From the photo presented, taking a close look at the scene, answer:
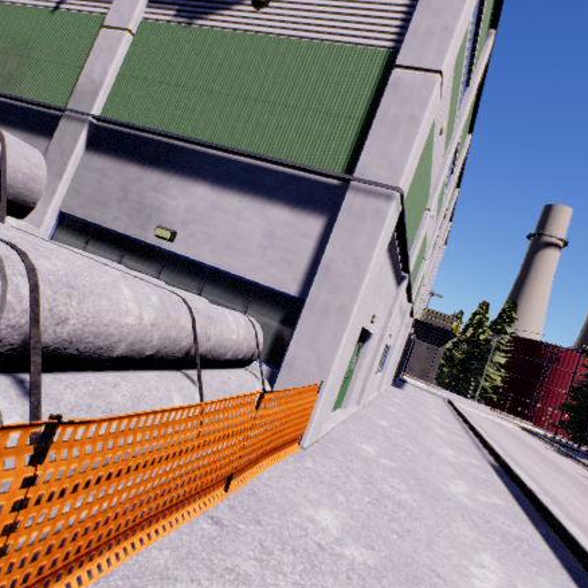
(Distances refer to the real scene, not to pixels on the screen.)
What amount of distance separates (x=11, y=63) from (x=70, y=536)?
1445cm

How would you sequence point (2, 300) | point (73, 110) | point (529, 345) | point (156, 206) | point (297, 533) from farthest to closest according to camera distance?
1. point (529, 345)
2. point (73, 110)
3. point (156, 206)
4. point (297, 533)
5. point (2, 300)

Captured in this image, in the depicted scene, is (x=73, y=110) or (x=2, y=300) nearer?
(x=2, y=300)

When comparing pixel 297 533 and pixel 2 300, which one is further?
pixel 297 533

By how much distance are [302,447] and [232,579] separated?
436 centimetres

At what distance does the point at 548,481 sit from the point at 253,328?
49.1ft

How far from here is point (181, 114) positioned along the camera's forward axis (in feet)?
32.9

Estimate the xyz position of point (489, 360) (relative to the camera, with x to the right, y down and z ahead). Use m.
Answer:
(29.35, 9.84, 67.27)

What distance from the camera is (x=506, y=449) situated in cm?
2207

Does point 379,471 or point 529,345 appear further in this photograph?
point 529,345

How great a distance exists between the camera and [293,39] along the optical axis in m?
9.51

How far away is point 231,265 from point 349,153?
132 inches

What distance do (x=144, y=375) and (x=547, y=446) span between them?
38.2 m

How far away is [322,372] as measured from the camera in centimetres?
800

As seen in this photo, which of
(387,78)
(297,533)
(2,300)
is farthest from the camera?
(387,78)

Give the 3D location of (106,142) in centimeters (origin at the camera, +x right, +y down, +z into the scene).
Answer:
(-479, -386, 1052)

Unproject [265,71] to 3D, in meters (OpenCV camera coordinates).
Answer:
(-0.68, -5.12, 9.58)

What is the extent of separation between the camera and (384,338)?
1565 cm

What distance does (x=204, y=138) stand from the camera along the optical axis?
31.9 ft

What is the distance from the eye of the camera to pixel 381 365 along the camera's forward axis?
906 inches

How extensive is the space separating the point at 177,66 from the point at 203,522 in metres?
10.1

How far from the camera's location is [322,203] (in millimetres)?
8717

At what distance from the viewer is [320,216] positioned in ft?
28.5
